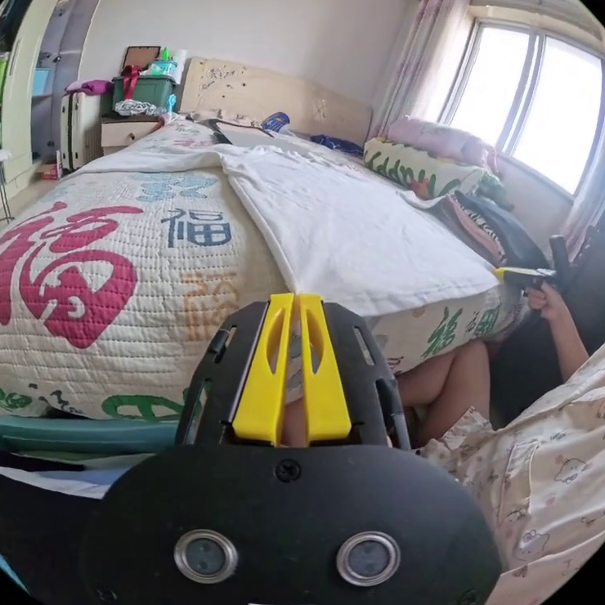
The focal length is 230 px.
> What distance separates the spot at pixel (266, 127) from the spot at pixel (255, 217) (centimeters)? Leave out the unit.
229.4
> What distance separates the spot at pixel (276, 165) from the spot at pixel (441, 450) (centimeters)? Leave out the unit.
84.6
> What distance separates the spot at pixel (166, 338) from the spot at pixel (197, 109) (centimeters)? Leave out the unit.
248.8
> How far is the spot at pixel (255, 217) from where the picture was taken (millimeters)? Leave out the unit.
289
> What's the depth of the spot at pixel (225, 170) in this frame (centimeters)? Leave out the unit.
41.8
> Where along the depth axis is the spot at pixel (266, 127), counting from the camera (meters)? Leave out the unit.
1.875
